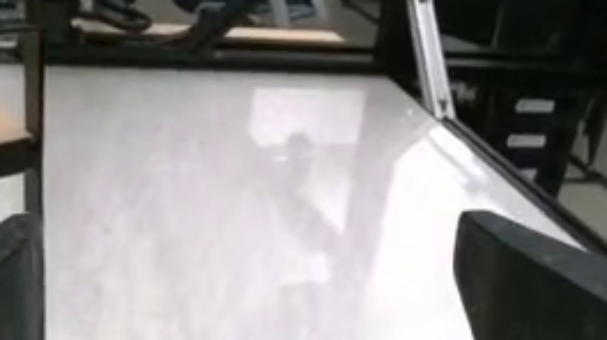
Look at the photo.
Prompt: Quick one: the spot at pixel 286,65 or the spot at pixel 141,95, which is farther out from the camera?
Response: The spot at pixel 286,65

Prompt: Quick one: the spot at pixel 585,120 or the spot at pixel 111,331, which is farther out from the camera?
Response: The spot at pixel 585,120

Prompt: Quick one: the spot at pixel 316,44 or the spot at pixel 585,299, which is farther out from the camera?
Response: The spot at pixel 316,44

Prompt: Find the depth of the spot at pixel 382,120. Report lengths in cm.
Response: 71.9 cm

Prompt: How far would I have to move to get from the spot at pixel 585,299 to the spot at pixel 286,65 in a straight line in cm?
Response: 75.5 cm

